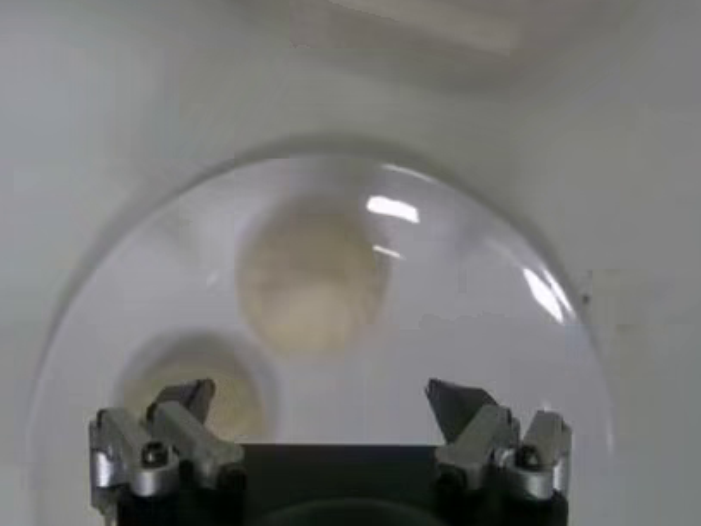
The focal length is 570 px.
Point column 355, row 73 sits 34.8 centimetres from the camera.
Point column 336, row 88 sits 34.4 centimetres from the camera.
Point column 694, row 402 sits 36.9 centimetres from the camera.
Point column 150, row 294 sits 29.6 centimetres from the camera.
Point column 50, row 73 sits 31.1 centimetres from the camera.
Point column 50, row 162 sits 30.6 centimetres from the camera.
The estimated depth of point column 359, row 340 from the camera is 32.8 centimetres.
